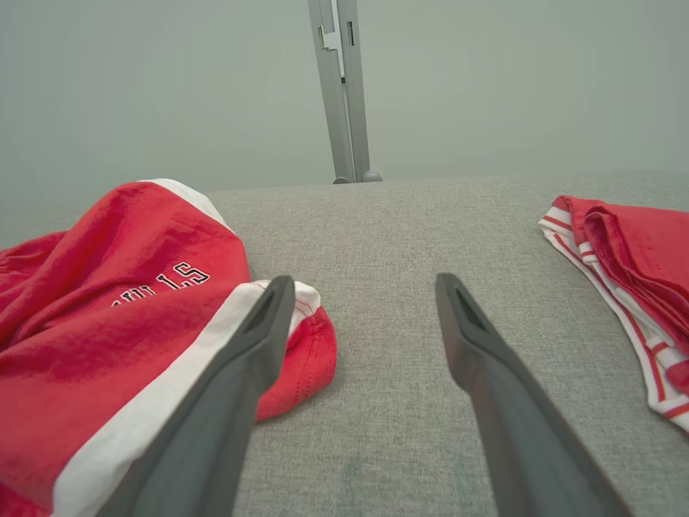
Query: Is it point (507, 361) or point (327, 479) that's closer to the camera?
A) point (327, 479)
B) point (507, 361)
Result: B)
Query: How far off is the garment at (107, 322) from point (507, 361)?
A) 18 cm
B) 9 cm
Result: A)
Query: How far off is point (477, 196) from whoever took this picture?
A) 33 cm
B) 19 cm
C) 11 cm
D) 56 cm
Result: A)
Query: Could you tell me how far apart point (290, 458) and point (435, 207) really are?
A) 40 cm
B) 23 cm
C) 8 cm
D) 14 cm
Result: B)
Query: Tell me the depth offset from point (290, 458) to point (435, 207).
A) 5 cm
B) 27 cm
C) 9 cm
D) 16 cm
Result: D)
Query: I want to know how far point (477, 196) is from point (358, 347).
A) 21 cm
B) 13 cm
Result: A)
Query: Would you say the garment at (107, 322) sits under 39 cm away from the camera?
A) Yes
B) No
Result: A)
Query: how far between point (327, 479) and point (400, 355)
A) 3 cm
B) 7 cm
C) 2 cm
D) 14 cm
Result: B)
